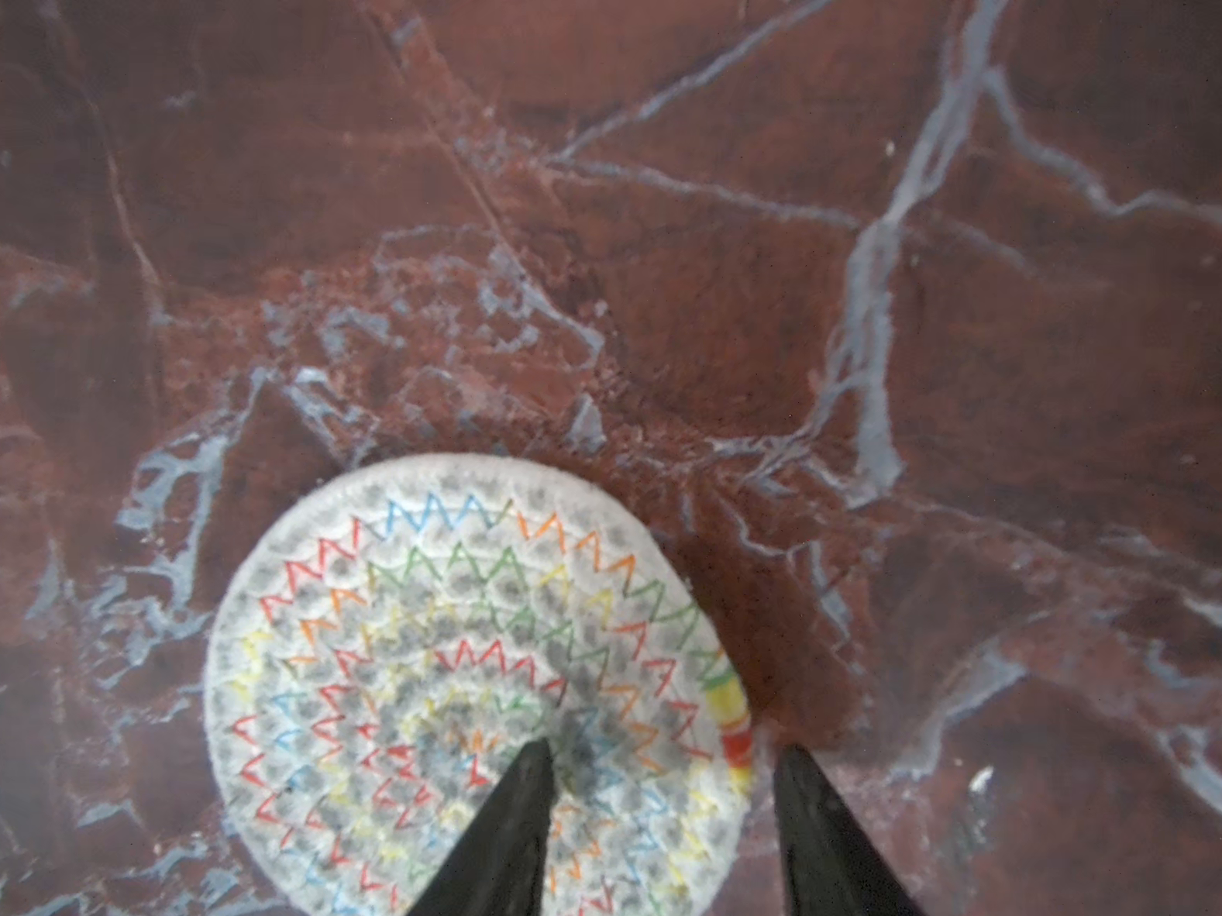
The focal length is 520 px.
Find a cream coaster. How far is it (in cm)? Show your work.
Position in the image: (455, 611)
Edge pixels: (204, 692), (742, 692)
Apparent size = 742 − 204 = 538 px
Physical size ≈ 10.2 cm
Distance = focal length × physical size / apparent size = 520 × 10.2 / 538 = 9.9 cm
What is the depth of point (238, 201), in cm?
9.0
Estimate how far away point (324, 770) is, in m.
0.103
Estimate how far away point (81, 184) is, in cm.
9.1
